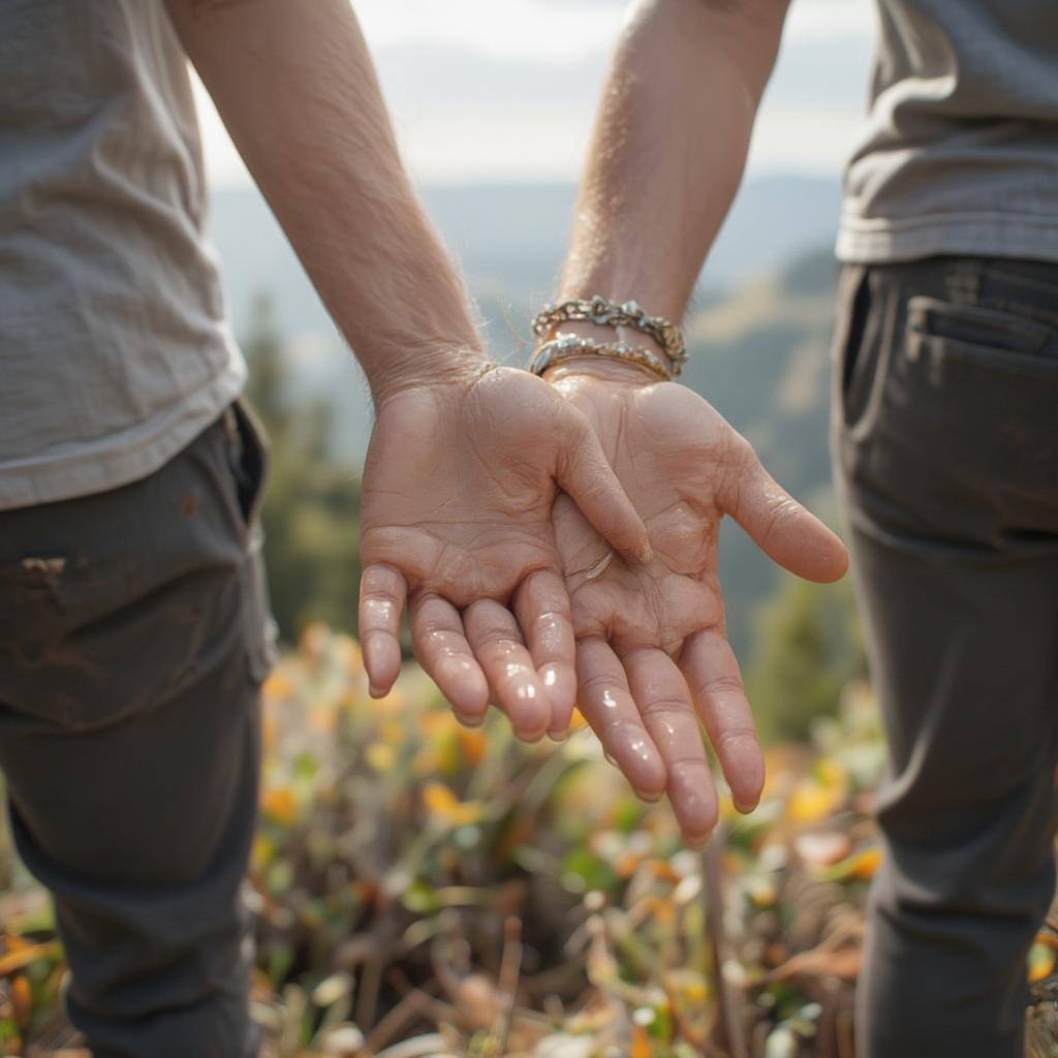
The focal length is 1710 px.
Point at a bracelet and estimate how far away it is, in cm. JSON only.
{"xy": [616, 319], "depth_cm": 74.5}
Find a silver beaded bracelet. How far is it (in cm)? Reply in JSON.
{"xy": [597, 349], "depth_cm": 73.9}
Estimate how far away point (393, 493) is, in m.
0.67
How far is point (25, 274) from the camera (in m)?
0.64
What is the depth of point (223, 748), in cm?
73.4
